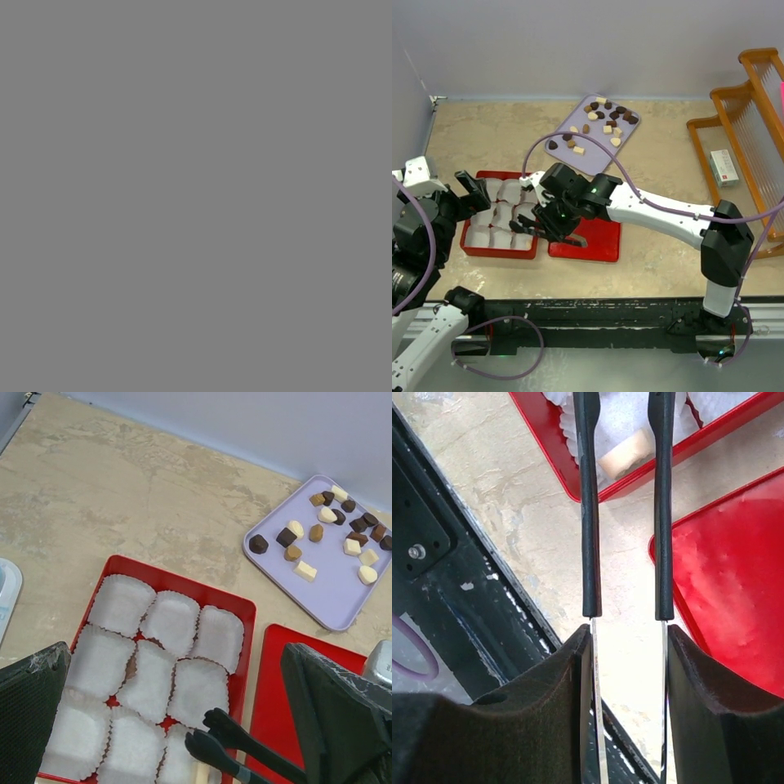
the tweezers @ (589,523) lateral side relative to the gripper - left
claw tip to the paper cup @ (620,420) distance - 15.5cm
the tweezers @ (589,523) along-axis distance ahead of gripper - 1.9cm
